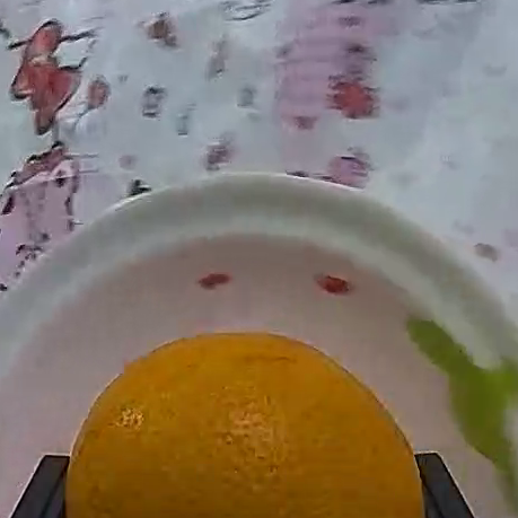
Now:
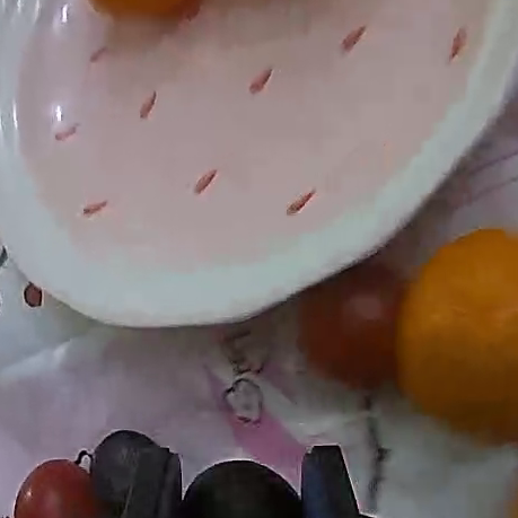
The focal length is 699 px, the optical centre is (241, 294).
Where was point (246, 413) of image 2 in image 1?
out of view
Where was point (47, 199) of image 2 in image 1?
out of view
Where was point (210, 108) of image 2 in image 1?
out of view
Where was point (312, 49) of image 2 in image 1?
out of view
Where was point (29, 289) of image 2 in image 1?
out of view
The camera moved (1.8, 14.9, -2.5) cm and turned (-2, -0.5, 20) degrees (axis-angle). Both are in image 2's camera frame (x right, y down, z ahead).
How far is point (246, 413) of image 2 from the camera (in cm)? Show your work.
Match in image 1: out of view, so can't triangulate
Depth by eye ≈ 19.1 cm
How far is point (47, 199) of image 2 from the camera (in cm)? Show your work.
Match in image 1: out of view, so can't triangulate
Depth by eye ≈ 22.2 cm
